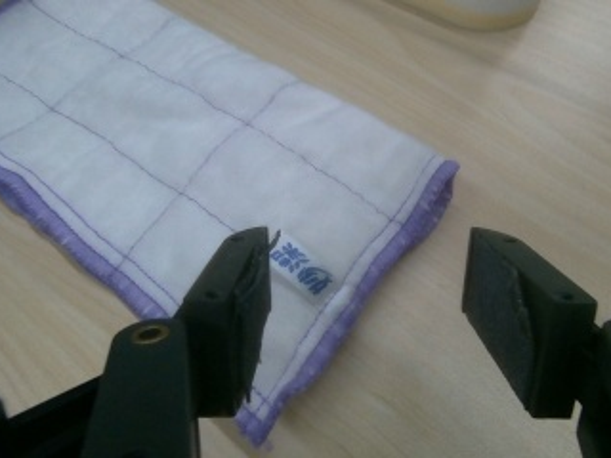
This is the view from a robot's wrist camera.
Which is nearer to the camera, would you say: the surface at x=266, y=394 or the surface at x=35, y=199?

surface at x=266, y=394

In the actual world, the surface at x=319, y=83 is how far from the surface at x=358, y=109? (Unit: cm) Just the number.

2.8

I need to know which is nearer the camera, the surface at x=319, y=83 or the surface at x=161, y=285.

surface at x=161, y=285

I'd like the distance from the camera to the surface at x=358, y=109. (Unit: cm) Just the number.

20.4

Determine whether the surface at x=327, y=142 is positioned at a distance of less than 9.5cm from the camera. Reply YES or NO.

NO.

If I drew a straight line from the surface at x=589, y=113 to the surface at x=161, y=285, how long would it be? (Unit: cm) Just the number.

21.1

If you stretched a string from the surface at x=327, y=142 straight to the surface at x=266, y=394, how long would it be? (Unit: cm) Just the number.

11.5

